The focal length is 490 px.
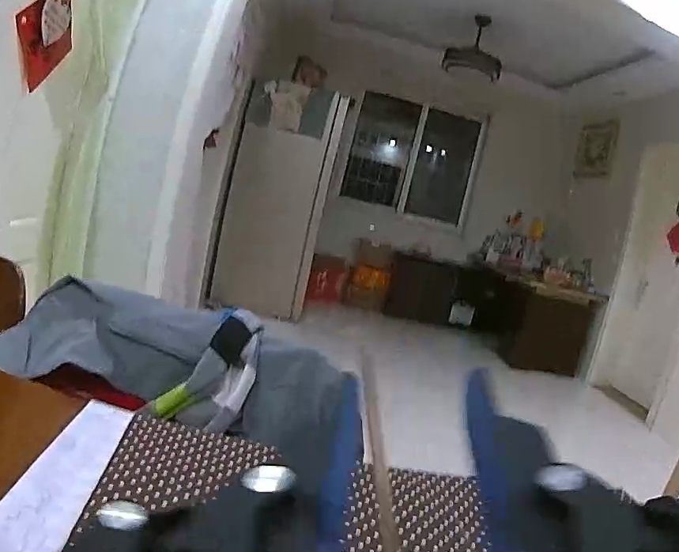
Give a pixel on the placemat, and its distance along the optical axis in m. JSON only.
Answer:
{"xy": [216, 470], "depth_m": 0.430}

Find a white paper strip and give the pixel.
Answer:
[10, 534]

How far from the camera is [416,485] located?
472 millimetres

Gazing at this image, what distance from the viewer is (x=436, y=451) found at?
203.7 centimetres

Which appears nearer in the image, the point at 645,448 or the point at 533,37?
the point at 645,448

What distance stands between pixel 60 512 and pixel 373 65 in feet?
14.91

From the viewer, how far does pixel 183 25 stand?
1.94 m

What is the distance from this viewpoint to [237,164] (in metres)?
3.45

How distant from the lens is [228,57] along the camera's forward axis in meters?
2.29

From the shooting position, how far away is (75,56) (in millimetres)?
1639

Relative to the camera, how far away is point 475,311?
4.32m

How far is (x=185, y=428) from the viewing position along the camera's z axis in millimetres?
491

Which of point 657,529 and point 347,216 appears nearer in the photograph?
point 657,529

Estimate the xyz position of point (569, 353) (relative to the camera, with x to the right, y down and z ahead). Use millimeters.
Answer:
(1762, 613, 3421)

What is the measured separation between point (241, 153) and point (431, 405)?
7.230 ft

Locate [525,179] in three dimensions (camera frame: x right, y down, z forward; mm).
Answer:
(1815, -950, 4464)

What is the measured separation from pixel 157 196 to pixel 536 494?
2.21 m

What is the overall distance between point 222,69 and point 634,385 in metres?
3.43

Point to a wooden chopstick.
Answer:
(394, 534)

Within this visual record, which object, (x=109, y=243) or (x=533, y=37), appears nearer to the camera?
(x=109, y=243)
